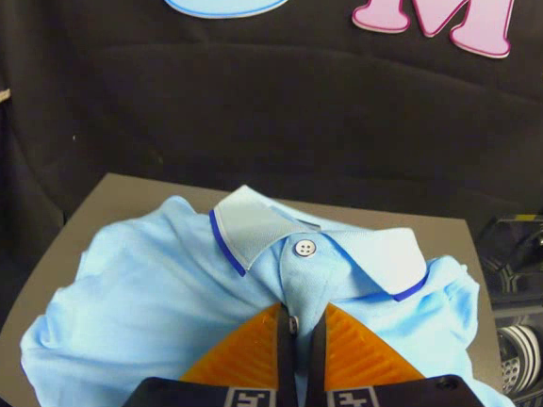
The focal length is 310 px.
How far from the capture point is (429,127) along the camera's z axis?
0.613 meters

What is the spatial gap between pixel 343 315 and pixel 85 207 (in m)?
0.275

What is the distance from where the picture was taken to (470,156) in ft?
2.142

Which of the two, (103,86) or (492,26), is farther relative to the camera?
(103,86)

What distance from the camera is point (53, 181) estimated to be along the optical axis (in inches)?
33.13

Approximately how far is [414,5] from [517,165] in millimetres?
568

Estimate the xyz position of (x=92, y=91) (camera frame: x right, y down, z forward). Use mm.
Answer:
(-451, -302, 623)

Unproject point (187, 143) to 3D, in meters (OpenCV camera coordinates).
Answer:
(-0.208, -0.163, 0.721)

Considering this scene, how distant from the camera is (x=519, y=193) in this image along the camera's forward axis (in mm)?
716

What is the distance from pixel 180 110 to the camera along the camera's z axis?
0.652 m

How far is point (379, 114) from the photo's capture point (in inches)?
23.96

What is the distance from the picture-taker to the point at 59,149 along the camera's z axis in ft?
2.483

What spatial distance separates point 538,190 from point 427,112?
53.9 centimetres

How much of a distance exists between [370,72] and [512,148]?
0.458m

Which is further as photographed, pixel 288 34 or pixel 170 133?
pixel 170 133

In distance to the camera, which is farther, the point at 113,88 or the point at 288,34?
the point at 113,88

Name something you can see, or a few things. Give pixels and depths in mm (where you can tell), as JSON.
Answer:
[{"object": "washing machine", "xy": [534, 342]}, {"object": "grey table", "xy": [111, 201], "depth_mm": 288}, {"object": "light blue polo shirt", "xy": [148, 305]}, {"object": "collar button", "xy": [304, 247]}]

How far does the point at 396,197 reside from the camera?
0.777 m
